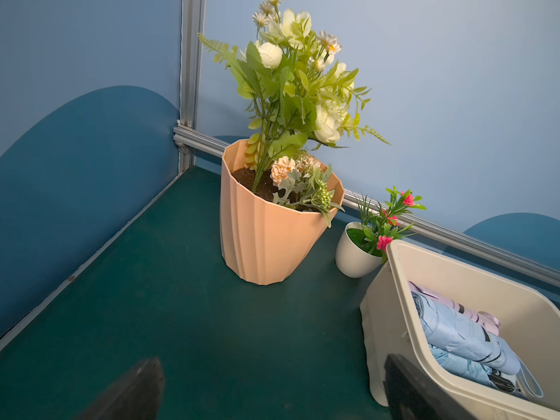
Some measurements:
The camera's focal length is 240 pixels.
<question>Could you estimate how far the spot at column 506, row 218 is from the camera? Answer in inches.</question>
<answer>22.9 in.</answer>
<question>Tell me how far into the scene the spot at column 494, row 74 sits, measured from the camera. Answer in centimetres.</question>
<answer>45.4 cm.</answer>
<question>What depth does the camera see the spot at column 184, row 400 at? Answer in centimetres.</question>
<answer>25.6 cm.</answer>
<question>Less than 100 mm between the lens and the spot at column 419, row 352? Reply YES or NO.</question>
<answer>NO.</answer>
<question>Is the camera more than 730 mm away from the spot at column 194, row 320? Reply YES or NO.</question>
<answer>NO.</answer>
